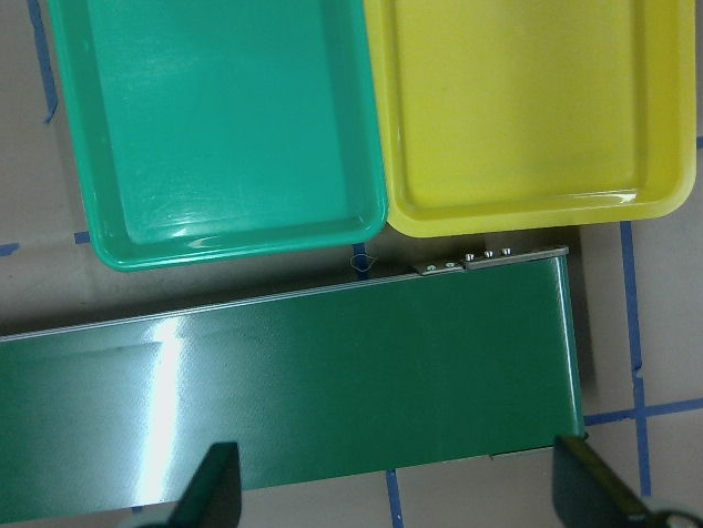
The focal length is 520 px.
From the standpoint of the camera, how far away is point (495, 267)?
1.282 feet

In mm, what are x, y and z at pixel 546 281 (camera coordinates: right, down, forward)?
(148, 13, 392)

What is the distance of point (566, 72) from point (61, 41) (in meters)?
0.42

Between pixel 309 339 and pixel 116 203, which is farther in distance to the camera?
pixel 116 203

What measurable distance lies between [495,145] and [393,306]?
17.1 cm

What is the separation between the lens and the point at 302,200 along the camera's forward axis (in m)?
0.45

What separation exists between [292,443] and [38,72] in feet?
1.24

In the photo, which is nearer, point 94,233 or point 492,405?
point 492,405

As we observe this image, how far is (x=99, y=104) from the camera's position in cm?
43.7

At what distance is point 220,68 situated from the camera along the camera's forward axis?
0.44 meters

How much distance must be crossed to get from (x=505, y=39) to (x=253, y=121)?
0.22 metres

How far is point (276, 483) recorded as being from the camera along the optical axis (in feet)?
1.34

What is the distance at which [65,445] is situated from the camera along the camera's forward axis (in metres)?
0.41

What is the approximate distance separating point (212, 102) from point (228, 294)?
167 mm

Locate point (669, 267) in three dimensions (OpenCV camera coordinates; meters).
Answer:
(0.285, 0.003, 0.459)

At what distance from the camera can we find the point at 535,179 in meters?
0.45

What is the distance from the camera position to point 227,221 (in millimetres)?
452

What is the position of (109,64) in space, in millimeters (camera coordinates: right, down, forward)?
(-205, -168, 436)

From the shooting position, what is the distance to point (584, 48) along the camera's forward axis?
0.43 m

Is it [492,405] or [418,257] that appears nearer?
[492,405]

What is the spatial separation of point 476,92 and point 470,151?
0.05 m
